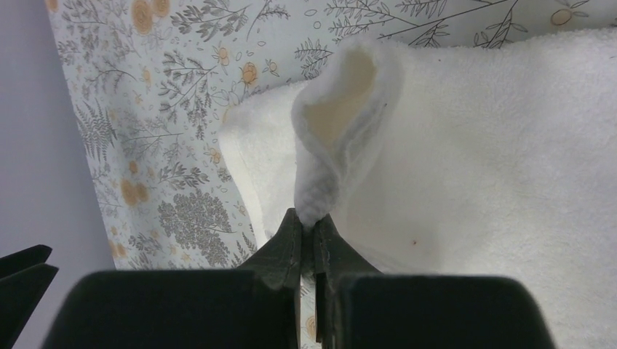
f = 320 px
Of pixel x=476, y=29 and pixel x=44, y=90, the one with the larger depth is pixel x=44, y=90.
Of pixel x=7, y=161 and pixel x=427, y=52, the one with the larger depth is pixel x=7, y=161.
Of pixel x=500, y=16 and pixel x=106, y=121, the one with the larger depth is pixel x=106, y=121.
